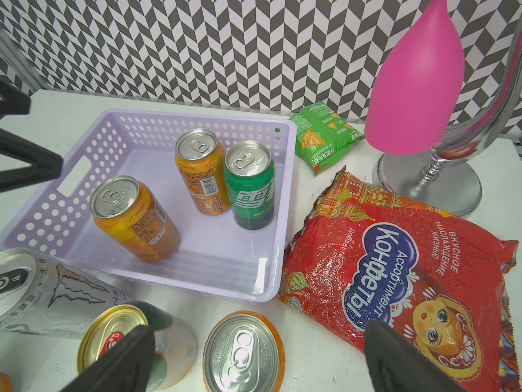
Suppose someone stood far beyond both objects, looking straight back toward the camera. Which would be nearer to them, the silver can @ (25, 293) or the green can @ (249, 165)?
the green can
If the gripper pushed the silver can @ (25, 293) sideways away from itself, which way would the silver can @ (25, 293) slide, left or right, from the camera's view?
left
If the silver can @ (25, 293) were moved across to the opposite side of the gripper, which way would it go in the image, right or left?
right
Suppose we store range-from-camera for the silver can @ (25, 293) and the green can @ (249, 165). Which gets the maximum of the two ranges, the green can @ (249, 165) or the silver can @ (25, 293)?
the green can
